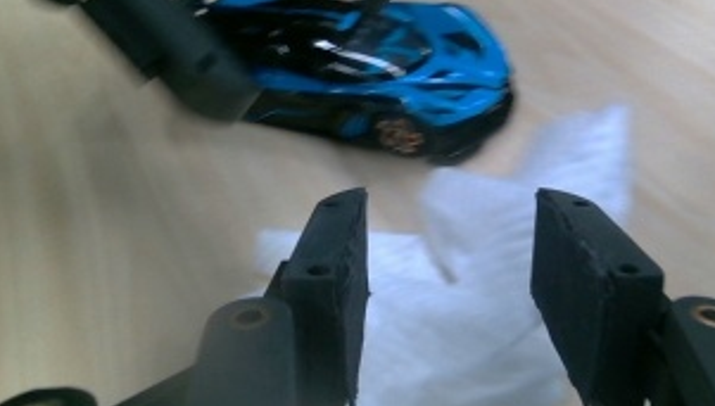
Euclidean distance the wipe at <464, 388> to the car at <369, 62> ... 118 mm
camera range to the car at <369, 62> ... 192 mm
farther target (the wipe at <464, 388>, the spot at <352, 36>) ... The spot at <352, 36>
